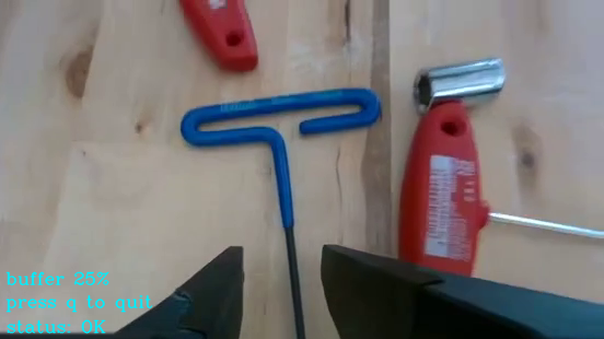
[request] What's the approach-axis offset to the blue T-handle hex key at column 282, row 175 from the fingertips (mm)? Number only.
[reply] 34
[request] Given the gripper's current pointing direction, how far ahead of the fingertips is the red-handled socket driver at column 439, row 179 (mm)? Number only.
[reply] 17
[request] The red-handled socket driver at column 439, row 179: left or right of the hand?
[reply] right
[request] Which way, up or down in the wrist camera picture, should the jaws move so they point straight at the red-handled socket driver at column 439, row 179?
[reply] up
